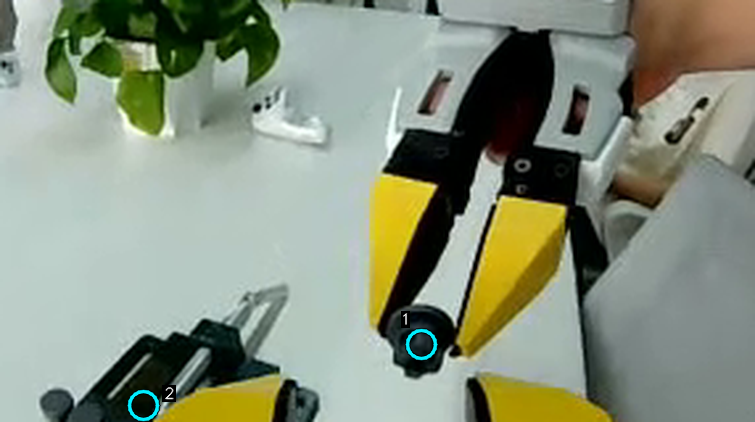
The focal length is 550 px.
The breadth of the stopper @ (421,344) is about 0.018m.
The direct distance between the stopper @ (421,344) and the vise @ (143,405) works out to 0.190m.
